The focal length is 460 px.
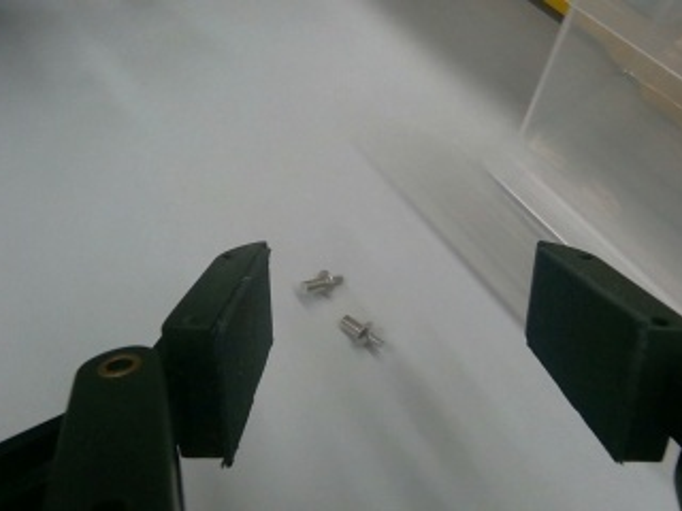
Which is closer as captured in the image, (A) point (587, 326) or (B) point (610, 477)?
(A) point (587, 326)

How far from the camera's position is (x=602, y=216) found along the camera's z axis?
0.614 feet

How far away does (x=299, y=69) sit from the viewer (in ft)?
0.76

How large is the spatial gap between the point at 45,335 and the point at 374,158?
14.3cm

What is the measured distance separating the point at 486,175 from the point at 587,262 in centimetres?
11.7

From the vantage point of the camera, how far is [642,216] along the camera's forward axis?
0.19m

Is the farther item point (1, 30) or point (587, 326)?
point (1, 30)

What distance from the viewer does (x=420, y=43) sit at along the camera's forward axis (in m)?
0.24

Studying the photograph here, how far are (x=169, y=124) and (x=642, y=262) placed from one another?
0.21 m

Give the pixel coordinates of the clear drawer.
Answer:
[676,118]

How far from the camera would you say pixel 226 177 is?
0.653 ft

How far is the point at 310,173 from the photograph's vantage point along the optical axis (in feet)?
0.66

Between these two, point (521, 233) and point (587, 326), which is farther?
point (521, 233)

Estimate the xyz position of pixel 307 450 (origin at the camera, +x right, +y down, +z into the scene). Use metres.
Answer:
(-0.010, 0.062, 0.147)

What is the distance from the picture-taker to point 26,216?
0.624ft

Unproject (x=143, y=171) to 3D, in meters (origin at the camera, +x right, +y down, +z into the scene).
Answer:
(-0.084, -0.036, 0.201)

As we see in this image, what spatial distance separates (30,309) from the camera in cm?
17.1

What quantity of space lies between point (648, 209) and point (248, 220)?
16.6 centimetres
